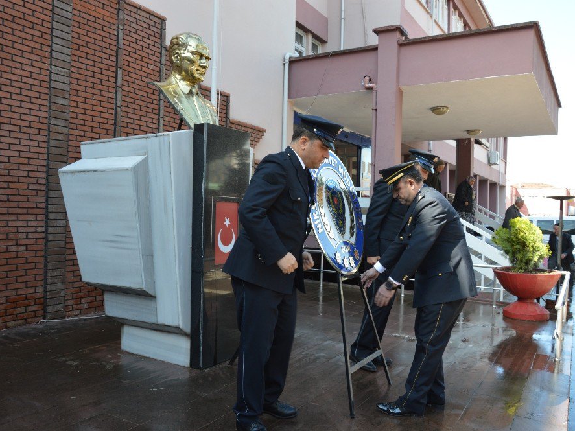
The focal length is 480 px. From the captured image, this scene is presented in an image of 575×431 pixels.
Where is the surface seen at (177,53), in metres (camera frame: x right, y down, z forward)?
(-1.06, -1.57, 4.67)

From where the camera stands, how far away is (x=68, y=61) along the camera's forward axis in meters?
5.68

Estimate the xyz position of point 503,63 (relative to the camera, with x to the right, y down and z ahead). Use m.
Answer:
(3.46, -2.43, 7.73)

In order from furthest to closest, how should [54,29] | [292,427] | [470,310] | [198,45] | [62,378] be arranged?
[470,310] → [54,29] → [198,45] → [62,378] → [292,427]

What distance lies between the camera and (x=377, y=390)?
3773 mm

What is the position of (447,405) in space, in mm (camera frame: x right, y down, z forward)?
(1169, 1386, 3521)

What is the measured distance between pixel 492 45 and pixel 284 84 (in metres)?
3.99

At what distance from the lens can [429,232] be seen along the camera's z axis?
327cm

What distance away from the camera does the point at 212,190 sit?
401 centimetres

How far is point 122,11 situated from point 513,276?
249 inches

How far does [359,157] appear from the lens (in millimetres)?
14227

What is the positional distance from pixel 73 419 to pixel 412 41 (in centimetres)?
770

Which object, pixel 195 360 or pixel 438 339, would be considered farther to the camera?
pixel 195 360

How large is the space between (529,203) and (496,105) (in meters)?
33.9

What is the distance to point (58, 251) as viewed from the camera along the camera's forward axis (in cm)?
564

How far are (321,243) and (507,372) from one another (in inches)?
99.0

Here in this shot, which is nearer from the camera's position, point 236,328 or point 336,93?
point 236,328

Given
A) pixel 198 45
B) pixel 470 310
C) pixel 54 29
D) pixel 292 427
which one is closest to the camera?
pixel 292 427

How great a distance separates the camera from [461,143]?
16449 mm

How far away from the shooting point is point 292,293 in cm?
312

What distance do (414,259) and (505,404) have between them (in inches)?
53.8

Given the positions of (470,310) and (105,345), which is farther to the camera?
(470,310)

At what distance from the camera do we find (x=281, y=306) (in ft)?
10.1
